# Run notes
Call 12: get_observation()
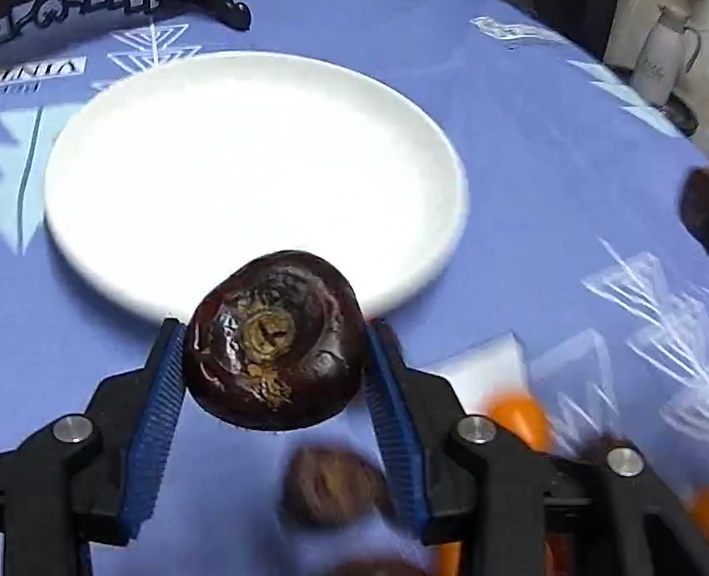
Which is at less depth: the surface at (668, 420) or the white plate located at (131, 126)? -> the surface at (668, 420)
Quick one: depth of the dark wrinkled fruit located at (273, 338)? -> approx. 11.2 cm
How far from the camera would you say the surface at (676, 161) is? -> approx. 44.3 cm
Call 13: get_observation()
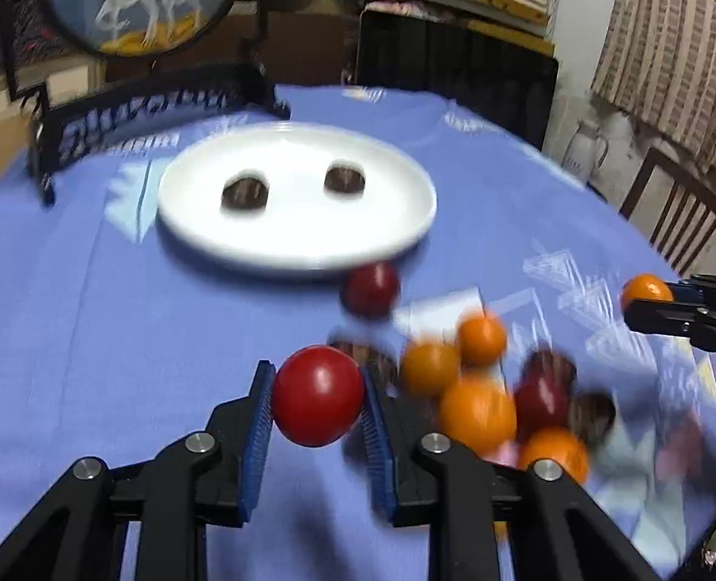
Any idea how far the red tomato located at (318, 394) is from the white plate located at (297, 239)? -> approx. 22.0 cm
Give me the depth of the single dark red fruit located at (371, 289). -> approx. 24.6 cm
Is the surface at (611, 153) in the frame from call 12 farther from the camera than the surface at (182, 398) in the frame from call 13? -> yes
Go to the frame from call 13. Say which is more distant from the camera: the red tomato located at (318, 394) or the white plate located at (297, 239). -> the white plate
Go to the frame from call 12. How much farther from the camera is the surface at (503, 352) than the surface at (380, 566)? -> approx. 11.2 cm
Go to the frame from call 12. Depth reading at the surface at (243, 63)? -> approx. 36.7 cm
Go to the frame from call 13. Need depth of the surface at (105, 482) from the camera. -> approx. 5.7 cm
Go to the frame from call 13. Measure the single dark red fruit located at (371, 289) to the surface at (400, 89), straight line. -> approx. 123.5 cm
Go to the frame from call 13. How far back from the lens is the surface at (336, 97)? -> approx. 67.3 cm
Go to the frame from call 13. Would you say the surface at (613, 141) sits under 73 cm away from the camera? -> no
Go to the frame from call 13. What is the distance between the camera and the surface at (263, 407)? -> approx. 9.8 cm
